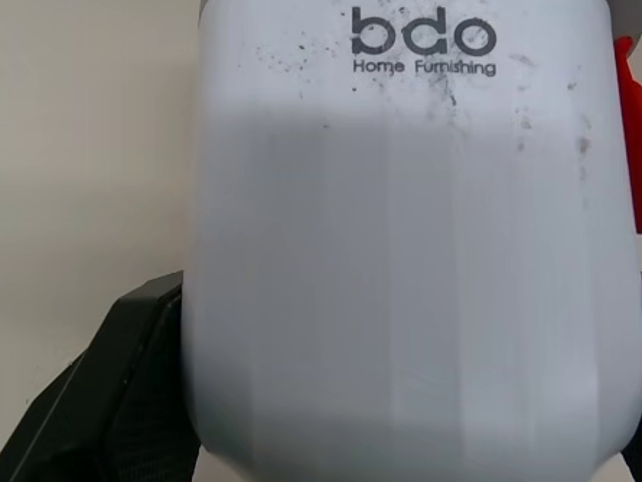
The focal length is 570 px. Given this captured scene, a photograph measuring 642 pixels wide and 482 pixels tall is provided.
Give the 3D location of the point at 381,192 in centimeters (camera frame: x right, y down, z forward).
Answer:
(0.7, -0.6, 6.8)

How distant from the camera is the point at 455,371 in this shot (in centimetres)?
6.2

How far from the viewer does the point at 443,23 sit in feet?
0.245

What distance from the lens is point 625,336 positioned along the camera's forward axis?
0.066m

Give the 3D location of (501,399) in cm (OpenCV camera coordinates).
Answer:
(2.0, 1.8, 6.2)

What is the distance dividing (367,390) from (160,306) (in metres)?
0.031

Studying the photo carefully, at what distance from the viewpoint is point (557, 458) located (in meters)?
0.061

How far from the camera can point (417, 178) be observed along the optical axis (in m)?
0.068

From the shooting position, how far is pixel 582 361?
2.50 inches

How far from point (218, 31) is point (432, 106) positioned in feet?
0.105

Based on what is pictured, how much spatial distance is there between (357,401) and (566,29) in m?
0.057

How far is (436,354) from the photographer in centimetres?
6.3

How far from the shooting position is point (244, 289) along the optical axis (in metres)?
0.068

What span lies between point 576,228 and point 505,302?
1.4cm

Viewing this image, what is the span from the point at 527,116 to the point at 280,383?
4.5 centimetres

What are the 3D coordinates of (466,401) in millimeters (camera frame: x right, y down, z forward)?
(16, 18, 61)

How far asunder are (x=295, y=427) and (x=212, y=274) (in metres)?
0.021

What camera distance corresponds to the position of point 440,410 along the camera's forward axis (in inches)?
2.42
